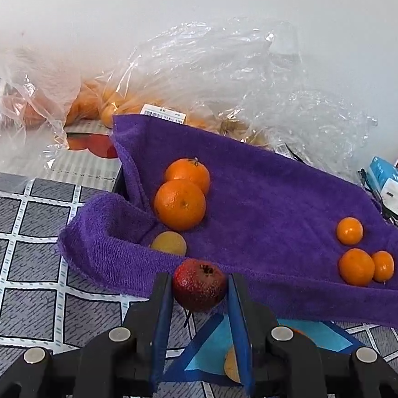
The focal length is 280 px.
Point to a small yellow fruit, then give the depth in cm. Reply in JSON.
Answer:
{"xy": [168, 244], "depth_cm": 18.8}

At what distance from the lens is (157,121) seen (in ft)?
1.022

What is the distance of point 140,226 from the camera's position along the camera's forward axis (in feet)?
0.670

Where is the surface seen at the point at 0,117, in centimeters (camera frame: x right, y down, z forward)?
(-19.1, -8.1, 21.7)

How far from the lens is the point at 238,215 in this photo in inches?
10.63

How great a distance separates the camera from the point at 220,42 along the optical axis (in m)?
0.336

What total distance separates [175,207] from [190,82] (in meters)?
0.233

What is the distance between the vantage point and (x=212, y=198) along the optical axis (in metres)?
0.279

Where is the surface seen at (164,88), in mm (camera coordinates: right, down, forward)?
(-45, -149, 360)

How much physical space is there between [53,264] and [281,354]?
0.489ft

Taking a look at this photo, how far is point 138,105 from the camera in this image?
345 millimetres

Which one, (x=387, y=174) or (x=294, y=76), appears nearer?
(x=294, y=76)

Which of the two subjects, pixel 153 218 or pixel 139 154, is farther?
pixel 139 154

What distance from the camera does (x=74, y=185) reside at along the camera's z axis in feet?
0.739

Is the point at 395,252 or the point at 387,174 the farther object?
the point at 387,174

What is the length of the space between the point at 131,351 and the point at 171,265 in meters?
0.089

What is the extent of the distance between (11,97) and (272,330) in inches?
11.69

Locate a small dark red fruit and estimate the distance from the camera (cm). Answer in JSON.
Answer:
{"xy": [199, 285], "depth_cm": 11.0}

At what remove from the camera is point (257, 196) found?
312mm
